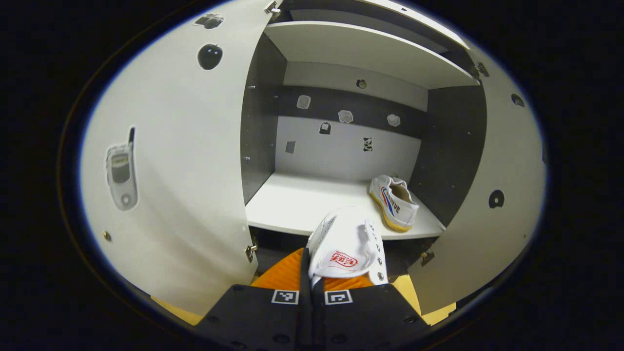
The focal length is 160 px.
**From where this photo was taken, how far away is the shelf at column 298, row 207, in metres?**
About 0.340 m

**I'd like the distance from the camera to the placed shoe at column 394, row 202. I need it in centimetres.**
About 29.6 cm

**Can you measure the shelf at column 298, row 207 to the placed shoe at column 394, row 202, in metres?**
About 0.212 m

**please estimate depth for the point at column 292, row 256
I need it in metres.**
About 0.123 m

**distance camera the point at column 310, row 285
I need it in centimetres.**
About 8.1 cm

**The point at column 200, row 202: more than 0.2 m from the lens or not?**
No

